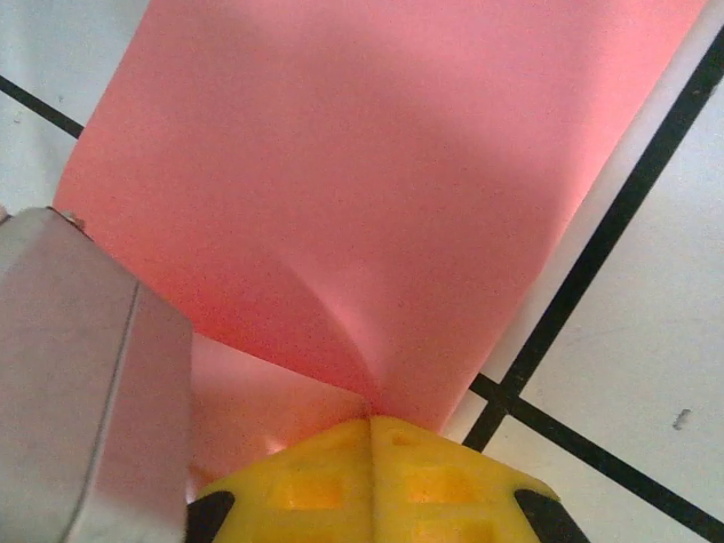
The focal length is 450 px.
The real-world distance between the point at (464, 188) and the white grid table near (646, 342) is approximately 0.040m.
Seen from the camera, the white grid table near (646, 342) lies at a depth of 0.075m.
Judging by eye, the point at (303, 220) is 0.096m from the camera.
